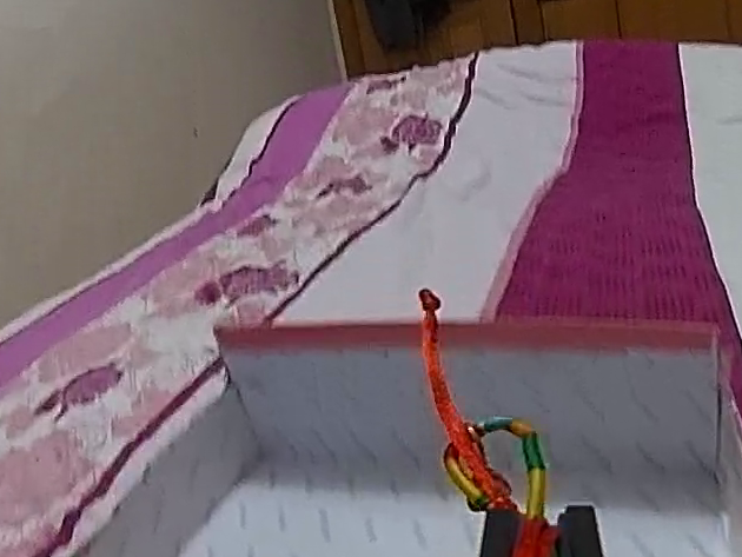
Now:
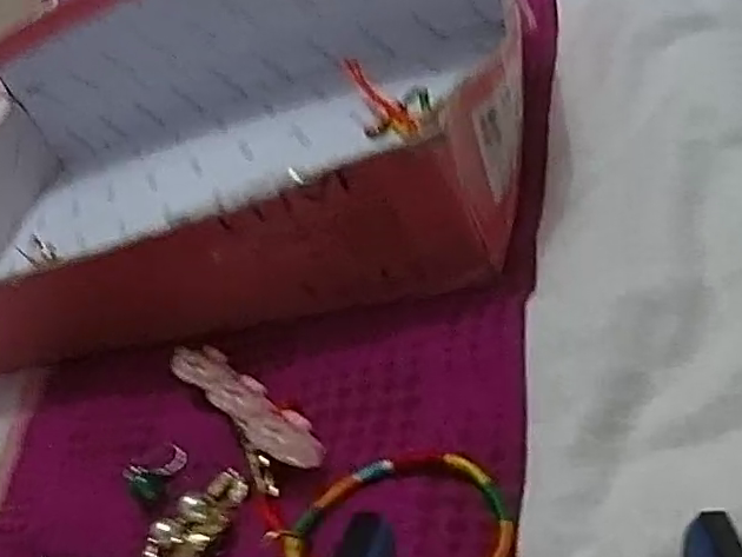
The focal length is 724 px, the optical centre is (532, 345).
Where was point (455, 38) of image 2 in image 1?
[671, 473]
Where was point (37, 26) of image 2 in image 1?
[274, 331]
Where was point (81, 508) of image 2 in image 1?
out of view
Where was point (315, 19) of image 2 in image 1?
[549, 424]
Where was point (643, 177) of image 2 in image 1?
out of view
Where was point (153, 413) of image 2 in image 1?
out of view
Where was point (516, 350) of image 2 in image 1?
out of view
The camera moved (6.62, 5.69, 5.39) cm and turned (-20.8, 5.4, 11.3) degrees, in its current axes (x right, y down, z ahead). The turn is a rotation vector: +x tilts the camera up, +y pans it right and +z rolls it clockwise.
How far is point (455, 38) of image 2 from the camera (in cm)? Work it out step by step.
Match in image 1: (671, 473)
Lens distortion: too large to triangulate
Depth ≈ 29.3 cm
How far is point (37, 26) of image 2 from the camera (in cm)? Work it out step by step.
Match in image 1: (274, 331)
Lens distortion: too large to triangulate
Depth ≈ 26.7 cm
